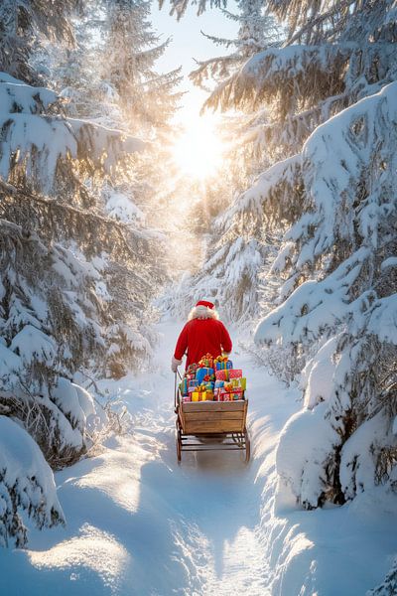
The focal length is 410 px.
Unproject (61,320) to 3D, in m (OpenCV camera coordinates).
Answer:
(-1.71, 0.28, 5.11)

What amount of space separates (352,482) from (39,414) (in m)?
3.50

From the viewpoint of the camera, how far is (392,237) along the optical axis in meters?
4.00

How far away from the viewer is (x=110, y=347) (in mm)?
11070

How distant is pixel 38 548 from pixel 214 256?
60.4 ft

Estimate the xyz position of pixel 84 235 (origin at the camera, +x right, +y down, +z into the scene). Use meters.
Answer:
(-1.48, -0.81, 5.36)

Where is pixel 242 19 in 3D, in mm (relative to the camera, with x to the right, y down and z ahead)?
(1653, -10418, 15359)

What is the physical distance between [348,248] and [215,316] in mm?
3491

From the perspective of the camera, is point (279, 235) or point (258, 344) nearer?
point (258, 344)

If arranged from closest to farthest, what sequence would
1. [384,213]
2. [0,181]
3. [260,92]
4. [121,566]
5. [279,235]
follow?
[121,566]
[384,213]
[0,181]
[260,92]
[279,235]

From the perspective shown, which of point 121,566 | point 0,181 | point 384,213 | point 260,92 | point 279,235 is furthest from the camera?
point 279,235

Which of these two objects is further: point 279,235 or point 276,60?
point 279,235

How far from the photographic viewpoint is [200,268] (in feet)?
78.4

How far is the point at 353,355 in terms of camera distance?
11.9ft

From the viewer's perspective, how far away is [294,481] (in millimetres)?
4289

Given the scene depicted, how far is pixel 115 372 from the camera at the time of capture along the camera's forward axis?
13.4 m

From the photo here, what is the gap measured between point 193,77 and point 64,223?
10.0 feet

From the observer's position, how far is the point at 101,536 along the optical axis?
139 inches

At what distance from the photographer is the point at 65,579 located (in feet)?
9.04

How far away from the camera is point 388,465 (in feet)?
13.4

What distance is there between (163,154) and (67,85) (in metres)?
14.6

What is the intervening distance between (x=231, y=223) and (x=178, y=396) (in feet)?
10.5
